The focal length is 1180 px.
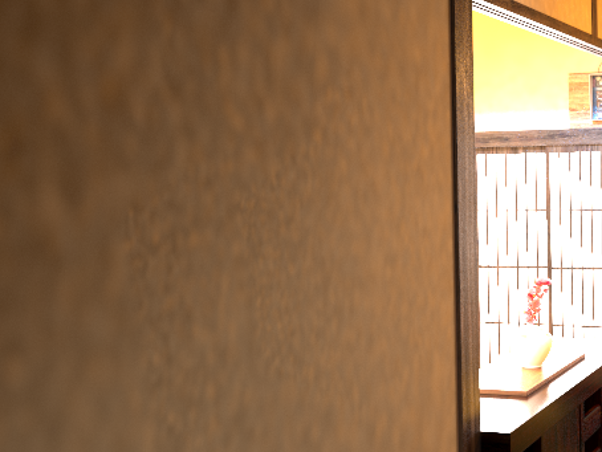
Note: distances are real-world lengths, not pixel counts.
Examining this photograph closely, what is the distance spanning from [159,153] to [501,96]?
18.9 ft

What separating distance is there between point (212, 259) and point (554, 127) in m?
5.53

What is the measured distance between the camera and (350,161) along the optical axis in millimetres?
3063

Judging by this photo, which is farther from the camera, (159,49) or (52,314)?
(159,49)

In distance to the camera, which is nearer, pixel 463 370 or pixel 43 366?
pixel 43 366

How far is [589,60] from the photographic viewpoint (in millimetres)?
7483

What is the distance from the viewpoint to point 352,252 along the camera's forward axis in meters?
3.07

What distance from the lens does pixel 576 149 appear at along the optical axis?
24.8 ft

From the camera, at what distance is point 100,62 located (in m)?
2.11

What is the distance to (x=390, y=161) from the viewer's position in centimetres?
330

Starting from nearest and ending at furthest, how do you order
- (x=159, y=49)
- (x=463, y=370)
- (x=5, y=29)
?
(x=5, y=29)
(x=159, y=49)
(x=463, y=370)

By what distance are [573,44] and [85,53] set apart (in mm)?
3852

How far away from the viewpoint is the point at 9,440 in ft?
6.28

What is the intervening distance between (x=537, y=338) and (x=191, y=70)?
9.91 feet

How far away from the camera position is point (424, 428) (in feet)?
11.6

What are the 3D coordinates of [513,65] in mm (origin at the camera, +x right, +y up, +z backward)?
(1418, 1069, -7716)

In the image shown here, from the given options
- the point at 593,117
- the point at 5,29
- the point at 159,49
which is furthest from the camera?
the point at 593,117

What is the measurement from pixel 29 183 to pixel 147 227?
13.5 inches

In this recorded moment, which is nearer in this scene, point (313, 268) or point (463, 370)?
point (313, 268)

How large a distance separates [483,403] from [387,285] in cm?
133

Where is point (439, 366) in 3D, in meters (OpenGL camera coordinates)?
(0.43, -0.44, -3.66)

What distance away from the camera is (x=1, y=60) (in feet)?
6.17

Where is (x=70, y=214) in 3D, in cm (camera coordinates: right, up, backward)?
(-39, 2, -204)
